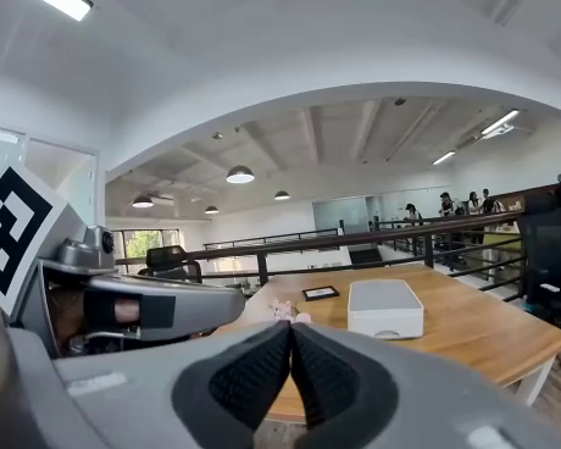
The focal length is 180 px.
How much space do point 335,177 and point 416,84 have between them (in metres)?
3.913

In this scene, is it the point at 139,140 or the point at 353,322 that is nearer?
the point at 353,322

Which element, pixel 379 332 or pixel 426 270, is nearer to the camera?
pixel 379 332

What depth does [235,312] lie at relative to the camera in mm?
121

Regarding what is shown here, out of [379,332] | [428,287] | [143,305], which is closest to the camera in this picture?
[143,305]

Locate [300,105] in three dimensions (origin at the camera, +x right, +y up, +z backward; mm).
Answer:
(176, 1089, -1524)

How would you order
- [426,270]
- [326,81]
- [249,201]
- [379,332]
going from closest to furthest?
[379,332] < [426,270] < [326,81] < [249,201]

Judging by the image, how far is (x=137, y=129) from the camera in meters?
1.877

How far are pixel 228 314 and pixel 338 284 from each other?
0.923 meters

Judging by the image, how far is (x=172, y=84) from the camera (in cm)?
170.2

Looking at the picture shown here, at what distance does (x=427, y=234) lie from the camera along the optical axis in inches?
44.63

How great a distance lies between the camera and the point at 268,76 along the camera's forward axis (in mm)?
1426

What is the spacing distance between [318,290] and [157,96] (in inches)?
105.29

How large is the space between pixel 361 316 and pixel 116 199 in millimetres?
6316

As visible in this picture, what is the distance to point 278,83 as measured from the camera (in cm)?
140.9

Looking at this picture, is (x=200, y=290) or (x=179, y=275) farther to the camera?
(x=179, y=275)

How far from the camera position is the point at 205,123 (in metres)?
1.619

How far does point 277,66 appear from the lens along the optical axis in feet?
4.596

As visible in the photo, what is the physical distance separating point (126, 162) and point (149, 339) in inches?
112.52

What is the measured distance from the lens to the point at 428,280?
735 mm

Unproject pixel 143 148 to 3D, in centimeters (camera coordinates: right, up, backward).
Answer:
(-163.5, 91.8, -184.4)

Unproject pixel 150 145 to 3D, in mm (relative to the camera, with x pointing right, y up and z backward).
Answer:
(-1496, 914, -1807)

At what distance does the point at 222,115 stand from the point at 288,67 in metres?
0.738
